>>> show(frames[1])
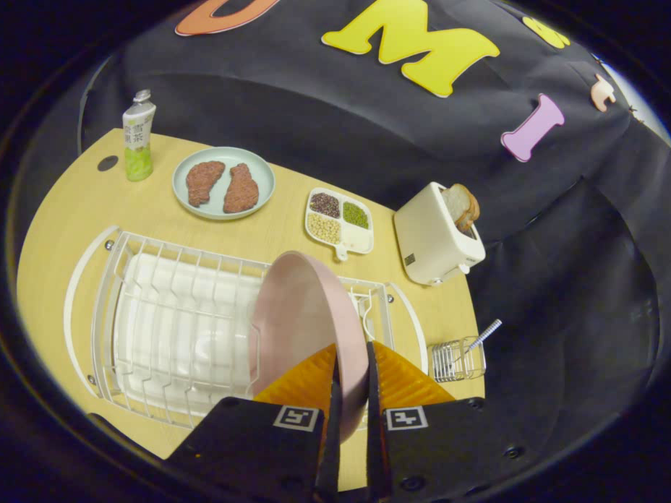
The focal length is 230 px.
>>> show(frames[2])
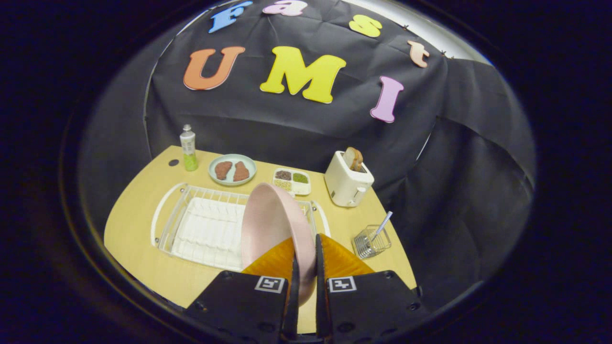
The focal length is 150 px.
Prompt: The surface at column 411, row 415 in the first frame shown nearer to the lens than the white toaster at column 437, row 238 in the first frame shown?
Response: Yes.

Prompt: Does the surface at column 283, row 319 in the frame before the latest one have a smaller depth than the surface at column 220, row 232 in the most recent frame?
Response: Yes.

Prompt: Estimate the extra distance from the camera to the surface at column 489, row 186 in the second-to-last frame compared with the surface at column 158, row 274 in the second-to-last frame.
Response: 34.7 centimeters.

